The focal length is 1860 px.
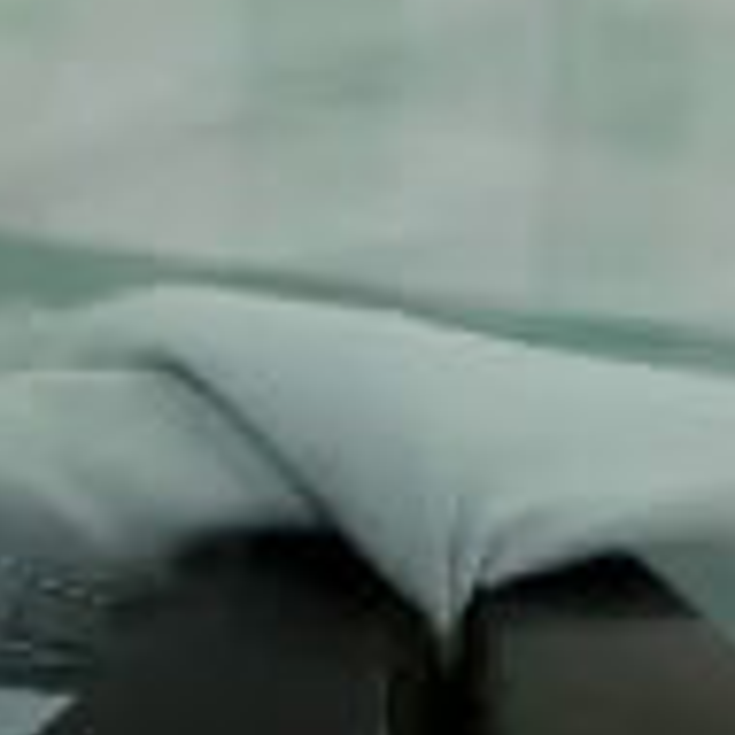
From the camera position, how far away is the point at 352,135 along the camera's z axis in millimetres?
426

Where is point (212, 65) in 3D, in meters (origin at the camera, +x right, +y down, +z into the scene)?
(-0.035, -0.067, 0.414)

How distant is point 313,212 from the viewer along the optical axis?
42.2cm

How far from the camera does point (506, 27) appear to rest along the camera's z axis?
1.439 feet

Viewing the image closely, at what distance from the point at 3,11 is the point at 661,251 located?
0.546 ft

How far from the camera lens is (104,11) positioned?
40.6 centimetres

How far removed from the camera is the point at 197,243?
413 mm

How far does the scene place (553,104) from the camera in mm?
443

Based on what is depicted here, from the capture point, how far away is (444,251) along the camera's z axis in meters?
0.433

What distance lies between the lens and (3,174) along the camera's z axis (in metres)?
0.398

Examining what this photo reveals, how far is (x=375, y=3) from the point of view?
0.428 meters

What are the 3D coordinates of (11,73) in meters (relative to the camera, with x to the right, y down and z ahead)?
(-0.076, -0.063, 0.399)

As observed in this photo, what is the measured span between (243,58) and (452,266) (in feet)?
0.225

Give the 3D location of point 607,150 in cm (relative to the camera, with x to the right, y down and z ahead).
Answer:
(5.8, -5.3, 44.8)
